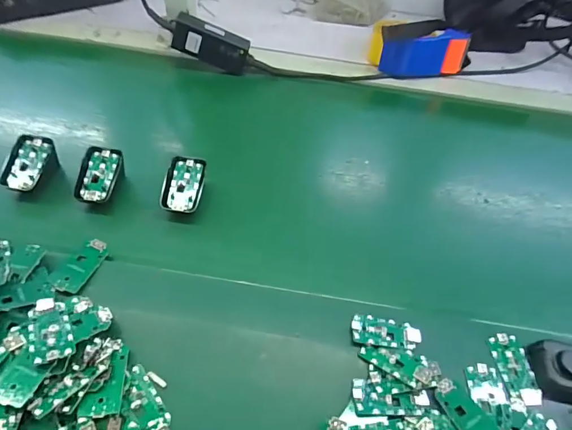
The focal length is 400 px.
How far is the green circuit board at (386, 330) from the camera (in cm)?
39.1
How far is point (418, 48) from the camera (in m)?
0.65
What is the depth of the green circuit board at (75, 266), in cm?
40.8
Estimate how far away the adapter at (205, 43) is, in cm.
63.1
